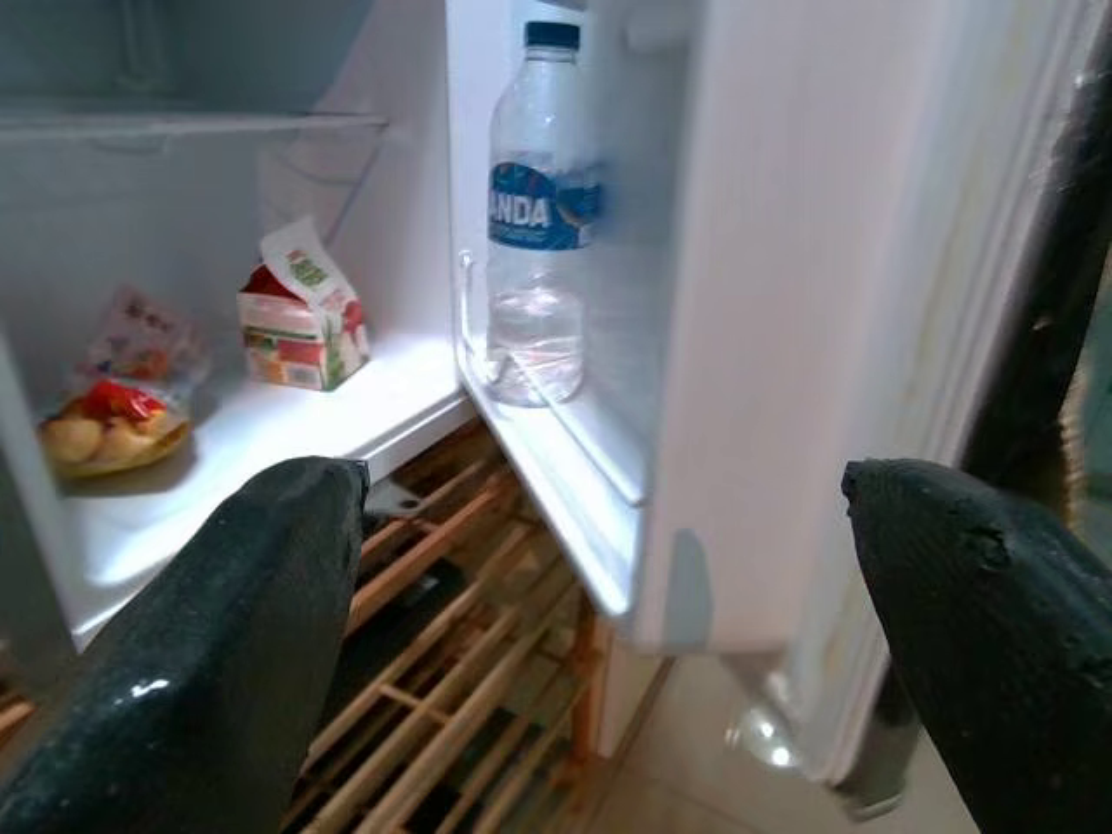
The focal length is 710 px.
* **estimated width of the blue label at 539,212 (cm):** 4
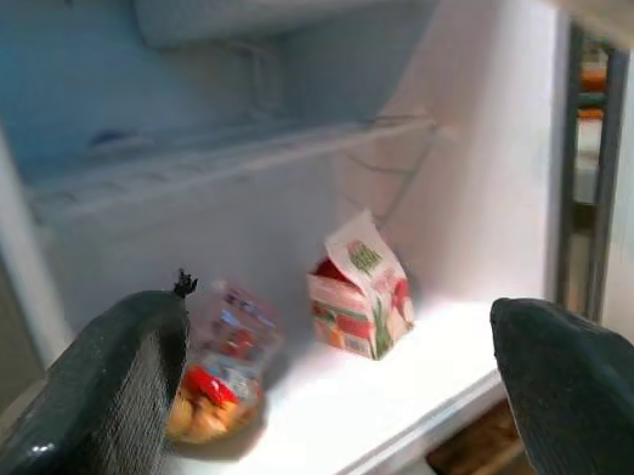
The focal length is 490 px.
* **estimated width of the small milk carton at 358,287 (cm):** 9
